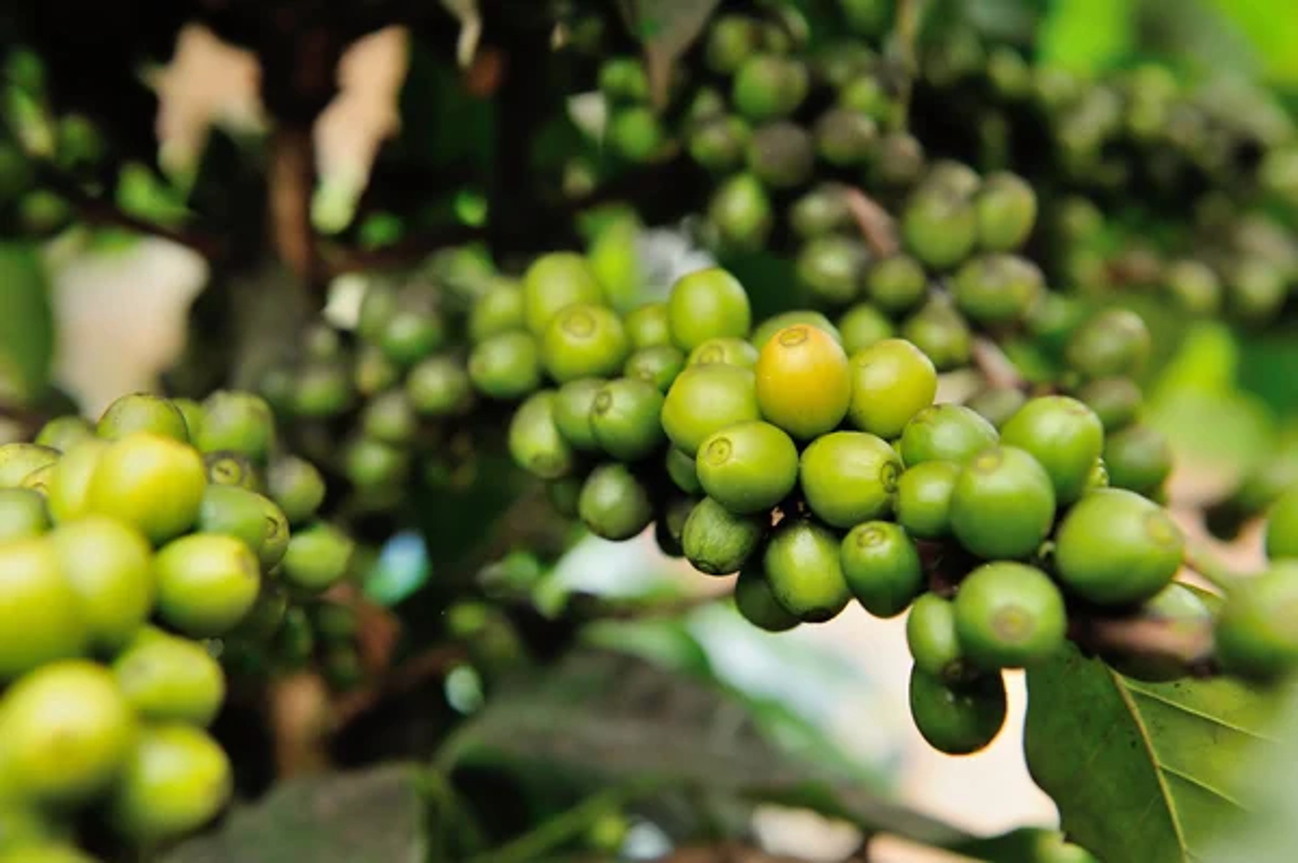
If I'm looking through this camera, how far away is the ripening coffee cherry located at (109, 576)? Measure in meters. ~0.170 m
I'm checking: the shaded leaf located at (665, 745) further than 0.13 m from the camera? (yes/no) yes
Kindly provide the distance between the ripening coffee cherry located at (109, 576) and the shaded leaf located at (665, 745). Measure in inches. ~6.7 in
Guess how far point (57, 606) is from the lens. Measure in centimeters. ~16.5 cm
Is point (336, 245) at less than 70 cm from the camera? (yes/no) yes
